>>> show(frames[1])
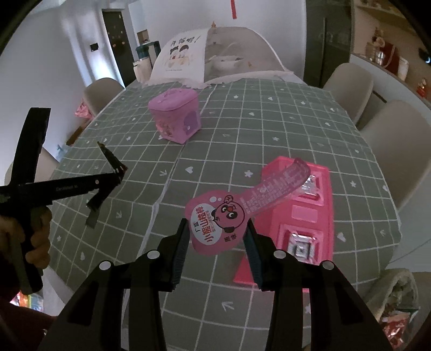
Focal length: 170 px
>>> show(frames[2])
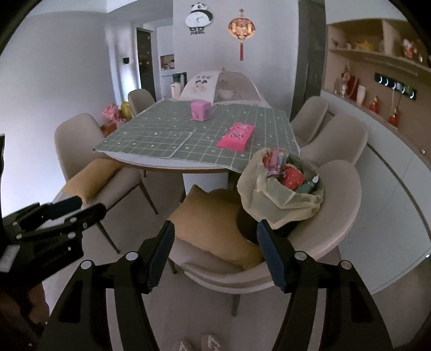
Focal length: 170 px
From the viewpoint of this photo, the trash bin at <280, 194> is 35.3cm away.
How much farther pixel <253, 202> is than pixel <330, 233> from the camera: 18.2cm.
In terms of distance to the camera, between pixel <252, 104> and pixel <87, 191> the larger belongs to pixel <252, 104>.
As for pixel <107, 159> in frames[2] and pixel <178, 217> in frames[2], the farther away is pixel <107, 159> in frames[2].
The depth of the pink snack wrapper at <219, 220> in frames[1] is 11.0cm.
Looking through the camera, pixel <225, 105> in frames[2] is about 100.0cm away.
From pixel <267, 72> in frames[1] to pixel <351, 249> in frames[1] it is 66.8cm.
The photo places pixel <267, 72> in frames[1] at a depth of 55.0cm.
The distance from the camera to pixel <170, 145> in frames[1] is 32.3cm.
